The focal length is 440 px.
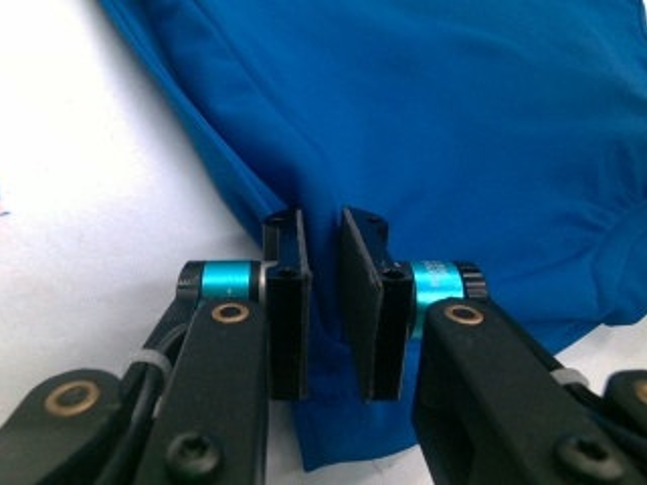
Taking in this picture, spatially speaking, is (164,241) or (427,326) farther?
(164,241)

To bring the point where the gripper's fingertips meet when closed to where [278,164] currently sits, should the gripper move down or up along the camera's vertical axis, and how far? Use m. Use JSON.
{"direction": "up", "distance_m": 0.021}

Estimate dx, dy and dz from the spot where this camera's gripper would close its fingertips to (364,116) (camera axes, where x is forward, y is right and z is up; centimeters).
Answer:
(4.1, 1.4, 4.6)

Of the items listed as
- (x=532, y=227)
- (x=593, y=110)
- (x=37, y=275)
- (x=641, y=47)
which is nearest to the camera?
(x=37, y=275)

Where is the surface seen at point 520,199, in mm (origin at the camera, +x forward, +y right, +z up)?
(165, 71, 16)

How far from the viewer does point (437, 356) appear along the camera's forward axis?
71 millimetres

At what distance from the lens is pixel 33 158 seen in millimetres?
99

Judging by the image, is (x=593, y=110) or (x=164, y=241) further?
(x=593, y=110)

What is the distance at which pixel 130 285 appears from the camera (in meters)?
0.10

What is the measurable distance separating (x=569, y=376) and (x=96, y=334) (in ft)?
0.28

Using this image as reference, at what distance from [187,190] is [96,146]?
2.6 centimetres

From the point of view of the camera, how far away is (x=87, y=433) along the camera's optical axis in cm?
5.1

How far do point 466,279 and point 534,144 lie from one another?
122 millimetres

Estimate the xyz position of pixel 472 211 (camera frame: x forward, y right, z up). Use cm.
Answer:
(15.2, 4.9, 1.1)

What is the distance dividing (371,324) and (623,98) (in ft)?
0.66

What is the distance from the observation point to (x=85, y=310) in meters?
0.09

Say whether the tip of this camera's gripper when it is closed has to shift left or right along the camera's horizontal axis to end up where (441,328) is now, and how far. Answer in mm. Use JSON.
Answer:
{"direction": "right", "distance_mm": 19}

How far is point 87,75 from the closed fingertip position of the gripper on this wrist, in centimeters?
8.1

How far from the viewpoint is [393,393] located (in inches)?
3.45

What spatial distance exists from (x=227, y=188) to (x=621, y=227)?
0.15 meters

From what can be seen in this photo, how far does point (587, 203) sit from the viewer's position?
0.18m

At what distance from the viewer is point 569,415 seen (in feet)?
0.18

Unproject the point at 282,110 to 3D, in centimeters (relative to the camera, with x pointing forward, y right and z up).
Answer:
(12.5, -1.2, 3.8)

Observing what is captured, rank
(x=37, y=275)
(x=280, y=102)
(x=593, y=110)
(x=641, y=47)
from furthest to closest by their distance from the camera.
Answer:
(x=641, y=47) > (x=593, y=110) > (x=280, y=102) > (x=37, y=275)

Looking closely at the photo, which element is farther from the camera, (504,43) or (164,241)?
(504,43)

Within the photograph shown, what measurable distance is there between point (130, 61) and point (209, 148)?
1.65 inches

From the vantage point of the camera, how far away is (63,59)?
0.379 feet
